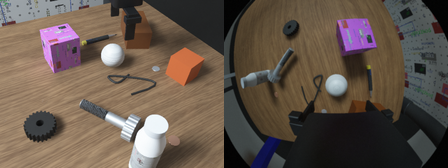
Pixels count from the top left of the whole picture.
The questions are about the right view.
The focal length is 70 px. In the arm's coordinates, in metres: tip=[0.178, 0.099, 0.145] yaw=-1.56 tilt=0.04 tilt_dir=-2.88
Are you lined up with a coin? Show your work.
Coin: pixel (324, 111)
Going straight down, the gripper lands at: (339, 94)
Offset right in the picture ≈ -0.045 m
Offset up in the picture ≈ -0.085 m
Picture right, in the arm's axes = (cos(yaw), sin(yaw)) = (cos(-1.56), sin(-1.56)) = (0.011, -1.000)
Picture up, in the arm's axes = (-sin(yaw), cos(yaw)) = (1.000, 0.011)
Move = offset right × picture right + offset up × picture up = -0.045 × (0.011, -1.000) + (-0.085) × (1.000, 0.011) = (-0.085, 0.044) m
Target = tip + move = (0.178, 0.099) + (-0.085, 0.044) = (0.093, 0.143) m
Length of the move = √((-0.085)² + 0.044²) = 0.096 m
Lined up (within 0.02 m)? 0.096 ≥ 0.02, so no
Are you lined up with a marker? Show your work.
Marker: pixel (369, 79)
Going straight down, the gripper lands at: (339, 94)
Offset right in the picture ≈ 0.094 m
Offset up in the picture ≈ 0.030 m
Picture right, in the arm's axes = (cos(yaw), sin(yaw)) = (cos(-1.56), sin(-1.56)) = (0.011, -1.000)
Picture up, in the arm's axes = (-sin(yaw), cos(yaw)) = (1.000, 0.011)
Move = offset right × picture right + offset up × picture up = 0.094 × (0.011, -1.000) + 0.030 × (1.000, 0.011) = (0.031, -0.094) m
Target = tip + move = (0.178, 0.099) + (0.031, -0.094) = (0.209, 0.005) m
Length of the move = √(0.031² + (-0.094)²) = 0.099 m
Lined up (within 0.02 m)? 0.099 ≥ 0.02, so no
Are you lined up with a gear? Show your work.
Gear: pixel (292, 29)
Going straight down, the gripper lands at: (339, 94)
Offset right in the picture ≈ -0.139 m
Offset up in the picture ≈ 0.186 m
Picture right, in the arm's axes = (cos(yaw), sin(yaw)) = (cos(-1.56), sin(-1.56)) = (0.011, -1.000)
Picture up, in the arm's axes = (-sin(yaw), cos(yaw)) = (1.000, 0.011)
Move = offset right × picture right + offset up × picture up = -0.139 × (0.011, -1.000) + 0.186 × (1.000, 0.011) = (0.184, 0.141) m
Target = tip + move = (0.178, 0.099) + (0.184, 0.141) = (0.362, 0.240) m
Length of the move = √(0.184² + 0.141²) = 0.232 m
Lined up (within 0.02 m)? 0.232 ≥ 0.02, so no
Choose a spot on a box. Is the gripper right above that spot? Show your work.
Box: pixel (354, 36)
Going straight down, the gripper lands at: (339, 94)
Offset right in the picture ≈ 0.025 m
Offset up in the picture ≈ 0.124 m
Picture right, in the arm's axes = (cos(yaw), sin(yaw)) = (cos(-1.56), sin(-1.56)) = (0.011, -1.000)
Picture up, in the arm's axes = (-sin(yaw), cos(yaw)) = (1.000, 0.011)
Move = offset right × picture right + offset up × picture up = 0.025 × (0.011, -1.000) + 0.124 × (1.000, 0.011) = (0.124, -0.024) m
Target = tip + move = (0.178, 0.099) + (0.124, -0.024) = (0.302, 0.075) m
Length of the move = √(0.124² + (-0.024)²) = 0.126 m
Lined up (within 0.02 m)? 0.126 ≥ 0.02, so no
